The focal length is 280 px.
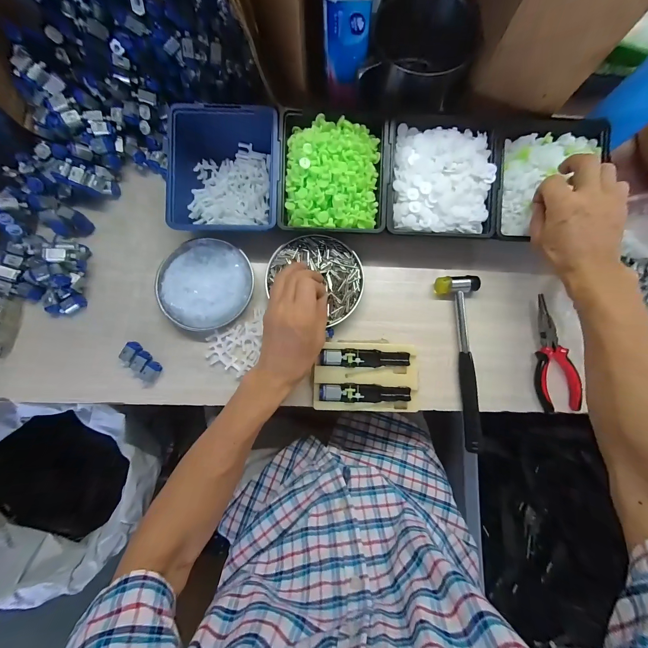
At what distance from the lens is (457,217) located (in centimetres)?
37.6

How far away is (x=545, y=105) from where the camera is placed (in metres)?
0.365

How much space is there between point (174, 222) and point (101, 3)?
0.292 meters

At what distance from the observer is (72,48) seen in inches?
15.33

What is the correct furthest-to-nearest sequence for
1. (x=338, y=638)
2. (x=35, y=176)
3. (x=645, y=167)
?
1. (x=645, y=167)
2. (x=35, y=176)
3. (x=338, y=638)

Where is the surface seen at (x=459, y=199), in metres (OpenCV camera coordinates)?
(0.177, -0.163, 0.371)

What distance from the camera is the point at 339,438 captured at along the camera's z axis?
49.6 cm

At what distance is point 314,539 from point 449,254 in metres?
0.421

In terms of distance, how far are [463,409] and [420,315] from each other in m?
0.143

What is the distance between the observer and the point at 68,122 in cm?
38.7

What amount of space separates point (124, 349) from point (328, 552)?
1.200ft

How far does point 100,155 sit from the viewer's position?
42.2 centimetres

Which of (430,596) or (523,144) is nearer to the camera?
(430,596)

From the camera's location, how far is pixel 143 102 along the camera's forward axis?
0.419 m

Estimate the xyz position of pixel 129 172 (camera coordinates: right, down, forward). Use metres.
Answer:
(-0.302, -0.234, 0.440)

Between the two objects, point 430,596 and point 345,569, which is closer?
point 430,596

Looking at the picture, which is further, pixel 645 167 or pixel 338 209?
pixel 645 167

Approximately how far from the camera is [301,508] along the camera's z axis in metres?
0.369

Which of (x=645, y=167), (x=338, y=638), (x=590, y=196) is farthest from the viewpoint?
(x=645, y=167)

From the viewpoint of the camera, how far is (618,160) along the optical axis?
477 millimetres

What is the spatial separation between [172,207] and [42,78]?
230mm

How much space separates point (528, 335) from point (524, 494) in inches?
13.95

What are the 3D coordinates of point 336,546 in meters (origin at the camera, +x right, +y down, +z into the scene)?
(0.015, 0.267, 0.340)
